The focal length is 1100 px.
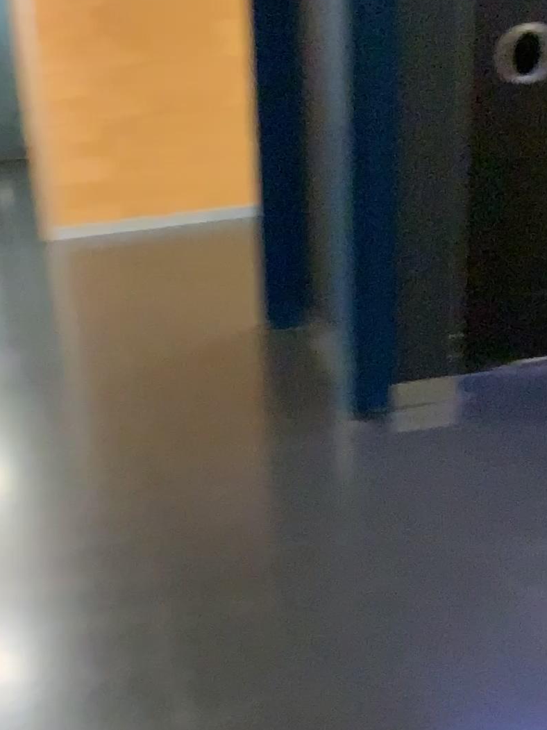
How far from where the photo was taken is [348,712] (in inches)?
90.1

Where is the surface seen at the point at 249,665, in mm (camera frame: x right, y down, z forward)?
(-53, 683, 2457)

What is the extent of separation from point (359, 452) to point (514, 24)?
155cm

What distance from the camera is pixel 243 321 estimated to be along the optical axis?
4.88 metres

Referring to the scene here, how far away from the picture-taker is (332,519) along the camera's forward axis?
311cm

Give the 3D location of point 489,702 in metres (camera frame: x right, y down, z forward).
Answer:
(0.45, 0.71, 2.30)

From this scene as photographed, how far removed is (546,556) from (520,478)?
1.54ft

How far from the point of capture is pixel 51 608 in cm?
272

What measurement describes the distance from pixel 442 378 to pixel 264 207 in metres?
1.10

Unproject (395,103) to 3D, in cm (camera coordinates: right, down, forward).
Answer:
(39, -84, 368)

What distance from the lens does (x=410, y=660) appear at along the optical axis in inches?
96.7

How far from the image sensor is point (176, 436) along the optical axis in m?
3.73

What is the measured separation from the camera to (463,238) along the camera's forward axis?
4044 millimetres

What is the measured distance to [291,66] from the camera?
4190 millimetres

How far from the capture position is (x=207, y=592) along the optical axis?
2.76 meters
